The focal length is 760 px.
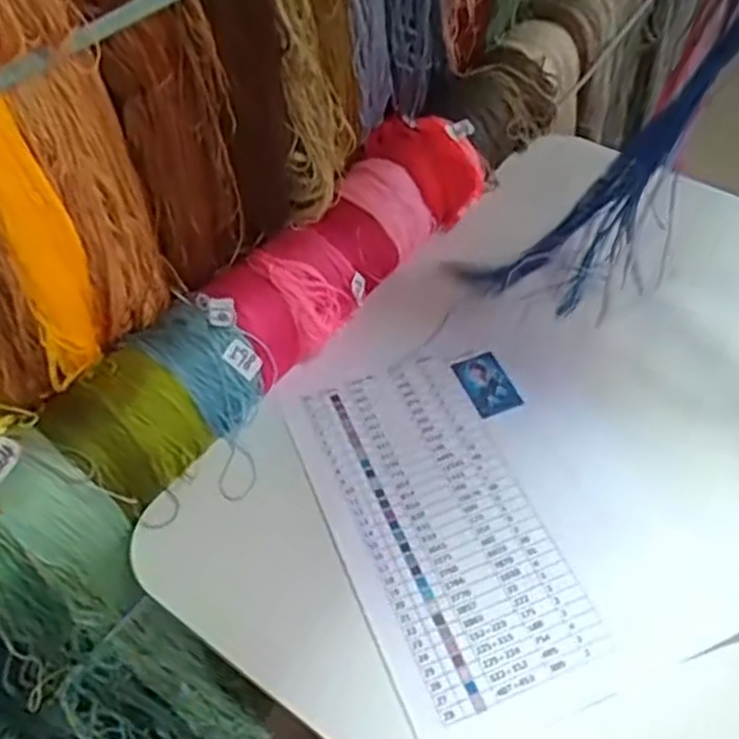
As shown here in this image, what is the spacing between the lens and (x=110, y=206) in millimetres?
470

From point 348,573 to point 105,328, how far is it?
0.233 meters

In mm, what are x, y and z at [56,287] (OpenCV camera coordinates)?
(-193, -50, 475)

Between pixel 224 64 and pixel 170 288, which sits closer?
pixel 224 64

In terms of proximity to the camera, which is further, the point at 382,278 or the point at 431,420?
the point at 382,278

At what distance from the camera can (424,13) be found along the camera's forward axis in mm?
609

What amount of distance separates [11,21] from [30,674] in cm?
38.5

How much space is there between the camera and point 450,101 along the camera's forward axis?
0.681m

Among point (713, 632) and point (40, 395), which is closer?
point (713, 632)

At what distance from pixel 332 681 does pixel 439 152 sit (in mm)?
428

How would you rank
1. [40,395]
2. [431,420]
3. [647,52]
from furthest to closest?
[647,52], [431,420], [40,395]

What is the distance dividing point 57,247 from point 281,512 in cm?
21.8

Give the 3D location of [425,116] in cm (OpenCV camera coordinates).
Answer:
(4.9, -22.1, 67.2)

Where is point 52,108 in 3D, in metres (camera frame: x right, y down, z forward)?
(-0.172, -0.141, 0.420)

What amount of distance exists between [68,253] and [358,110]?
0.271 metres

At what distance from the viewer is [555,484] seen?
0.527 meters

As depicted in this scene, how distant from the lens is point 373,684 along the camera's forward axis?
446 millimetres

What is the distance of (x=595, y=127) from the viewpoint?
85.5 cm

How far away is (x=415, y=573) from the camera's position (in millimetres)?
487

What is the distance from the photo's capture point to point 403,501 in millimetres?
520

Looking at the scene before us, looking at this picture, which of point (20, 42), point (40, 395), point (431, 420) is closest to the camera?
point (20, 42)

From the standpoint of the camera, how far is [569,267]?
23.48 inches

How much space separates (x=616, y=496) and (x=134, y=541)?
32.7 cm
